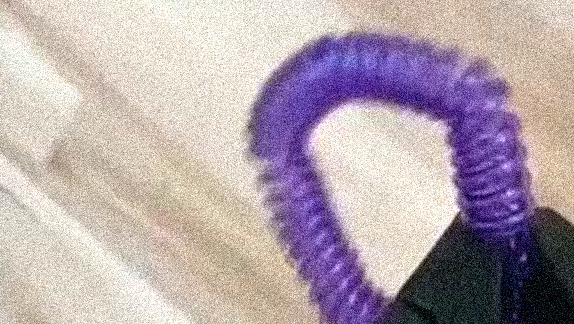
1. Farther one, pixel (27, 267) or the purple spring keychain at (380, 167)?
Pixel (27, 267) is the farther one.
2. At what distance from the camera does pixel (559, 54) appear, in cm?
21.3 cm.
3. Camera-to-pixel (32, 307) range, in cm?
About 32.5 cm.
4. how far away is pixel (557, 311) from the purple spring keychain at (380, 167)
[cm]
They're about 16.9 cm apart.
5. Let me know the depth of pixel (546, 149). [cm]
About 21.8 cm.
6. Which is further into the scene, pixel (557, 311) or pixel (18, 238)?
Pixel (18, 238) lies farther out.
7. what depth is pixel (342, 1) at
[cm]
24.6 cm.
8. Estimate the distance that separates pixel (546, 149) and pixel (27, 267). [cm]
Roughly 21.7 cm.
